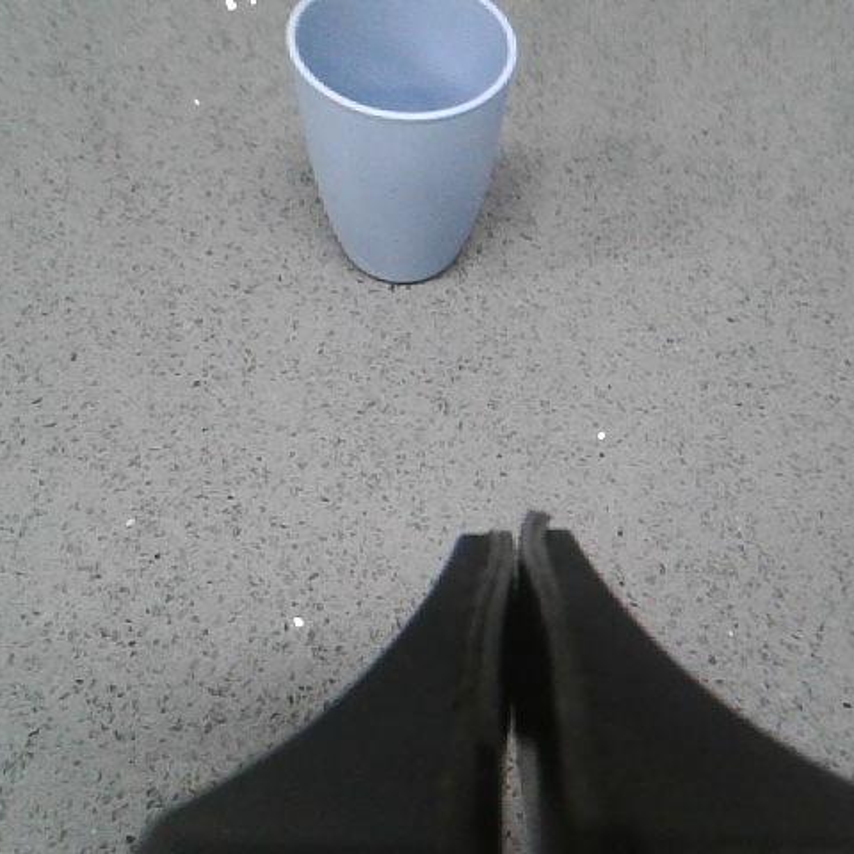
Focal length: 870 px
### Find the offset of the blue cup at (402,79) from the fingertip point, expressed in the gripper frame.
Left by 4.1 cm; up by 6.5 cm; forward by 27.9 cm

